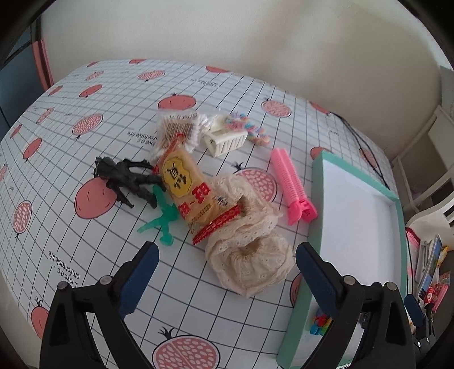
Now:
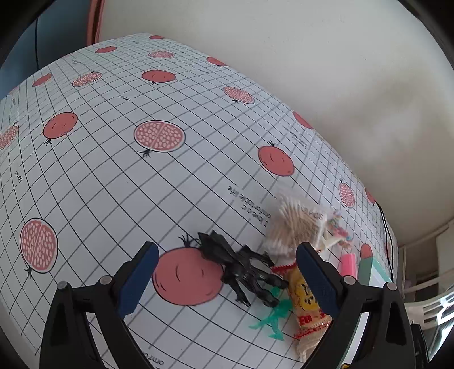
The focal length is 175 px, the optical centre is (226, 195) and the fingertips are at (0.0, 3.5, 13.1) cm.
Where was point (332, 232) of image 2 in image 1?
[226, 128]
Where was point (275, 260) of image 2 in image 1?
[154, 163]
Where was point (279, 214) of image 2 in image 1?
[159, 130]
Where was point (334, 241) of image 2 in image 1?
[230, 135]
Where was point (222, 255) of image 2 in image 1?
[104, 168]
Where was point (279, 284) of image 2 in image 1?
[153, 180]
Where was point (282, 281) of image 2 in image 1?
[157, 177]
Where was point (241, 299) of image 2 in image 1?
[122, 200]
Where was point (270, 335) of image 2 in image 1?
[159, 240]
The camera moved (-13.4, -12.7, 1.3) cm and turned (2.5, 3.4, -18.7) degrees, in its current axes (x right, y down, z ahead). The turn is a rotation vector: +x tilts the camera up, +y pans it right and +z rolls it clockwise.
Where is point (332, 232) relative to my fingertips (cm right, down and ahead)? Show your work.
Match in image 1: (226, 128)
Lens distortion: too large to triangulate
Depth: about 21.0 cm
Right of the camera: about 15.1 cm
Down from the camera: about 5.3 cm
Offset = (right, down, depth) - fingertips = (15.1, 5.3, 21.0) - (0.0, 3.5, 13.1) = (15.1, 1.8, 7.9) cm
Is that point where the fingertips would close? no
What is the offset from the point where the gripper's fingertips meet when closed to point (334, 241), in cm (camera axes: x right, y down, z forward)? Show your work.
Match in image 1: (230, 135)
Lens distortion: too large to triangulate
Depth: about 20.4 cm
Right of the camera: about 15.0 cm
Down from the camera: about 6.3 cm
Offset = (right, down, depth) - fingertips = (15.0, 6.3, 20.4) - (0.0, 3.5, 13.1) = (15.0, 2.8, 7.3) cm
Is that point where the fingertips would close? no
